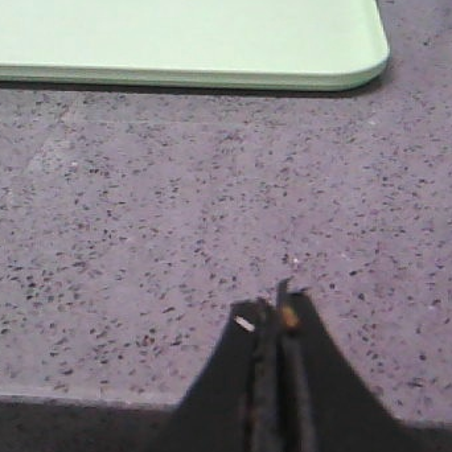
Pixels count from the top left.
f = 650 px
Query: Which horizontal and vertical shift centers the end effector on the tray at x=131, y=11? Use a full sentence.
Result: Move 9.1 centimeters left and 1.9 centimeters up to align with the tray.
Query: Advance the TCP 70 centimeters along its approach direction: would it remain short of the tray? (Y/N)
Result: N
